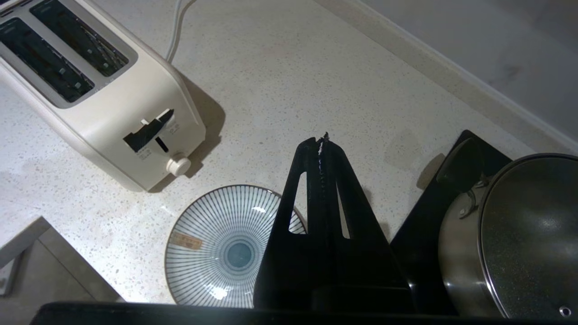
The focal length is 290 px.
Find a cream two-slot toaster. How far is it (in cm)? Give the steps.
Pixel: (97, 92)
Endpoints: (56, 132), (133, 35)
Size in pixels = sqrt((133 - 56)**2 + (132 - 35)**2) = 124 px
True size ~ 12.7 cm
Distance = focal length * true size / size in pixels = 290 * 12.7 / 124 = 29.7 cm
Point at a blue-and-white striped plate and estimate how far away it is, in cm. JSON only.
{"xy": [217, 248], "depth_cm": 38.9}
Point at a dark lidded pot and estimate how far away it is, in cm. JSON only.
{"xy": [519, 235], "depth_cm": 37.1}
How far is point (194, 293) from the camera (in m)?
0.36
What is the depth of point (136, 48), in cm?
30.5
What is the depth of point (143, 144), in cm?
28.7
